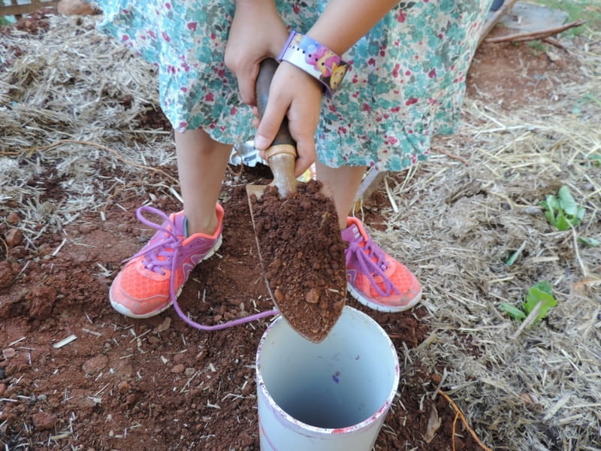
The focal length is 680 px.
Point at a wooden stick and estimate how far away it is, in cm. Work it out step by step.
Position in the image: (536, 33)
Edges: (486, 41), (584, 22)
Span in pixels = √((584 - 486)² + (41 - 22)²) = 100 px
True span ≈ 21.2 cm
Depth = focal length × true span / span in pixels = 680 × 21.2 / 100 = 144.2 cm
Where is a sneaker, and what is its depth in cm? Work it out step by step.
Position in the image: (161, 264)
Edges: (121, 313), (217, 204)
Span in pixels = √((217 - 121)² + (313 - 204)²) = 145 px
True span ≈ 17.0 cm
Depth = focal length × true span / span in pixels = 680 × 17.0 / 145 = 79.7 cm
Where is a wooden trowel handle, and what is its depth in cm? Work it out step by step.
Position in the image: (283, 136)
Edges: (262, 61), (289, 195)
Span in pixels = √((289 - 262)² + (195 - 61)²) = 137 px
True span ≈ 11.6 cm
Depth = focal length × true span / span in pixels = 680 × 11.6 / 137 = 57.6 cm
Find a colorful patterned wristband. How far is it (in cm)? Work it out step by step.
Position in the image: (315, 60)
Edges: (286, 40), (342, 80)
Span in pixels = √((342 - 286)² + (80 - 40)²) = 69 px
True span ≈ 5.8 cm
Depth = focal length × true span / span in pixels = 680 × 5.8 / 69 = 57.2 cm
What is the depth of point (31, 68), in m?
1.03
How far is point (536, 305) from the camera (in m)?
0.85
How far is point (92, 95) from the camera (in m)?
1.05
